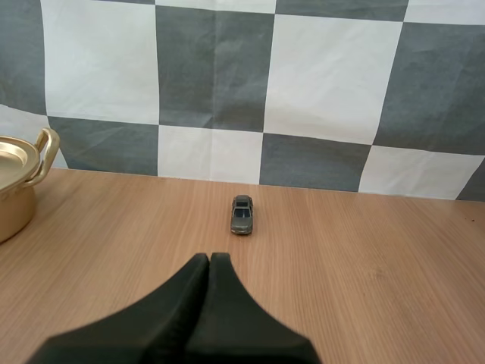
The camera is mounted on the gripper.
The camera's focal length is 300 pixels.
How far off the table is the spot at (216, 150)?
Its height is 43 millimetres.

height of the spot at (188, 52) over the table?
It's 176 millimetres up.

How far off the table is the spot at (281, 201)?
It's 0 millimetres up.

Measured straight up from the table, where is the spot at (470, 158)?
Its height is 78 millimetres.

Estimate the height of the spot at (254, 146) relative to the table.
Its height is 54 millimetres.

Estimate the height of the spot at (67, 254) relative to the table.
It's 0 millimetres up.

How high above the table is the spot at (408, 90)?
It's 160 millimetres up.

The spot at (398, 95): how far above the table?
Its height is 151 millimetres.

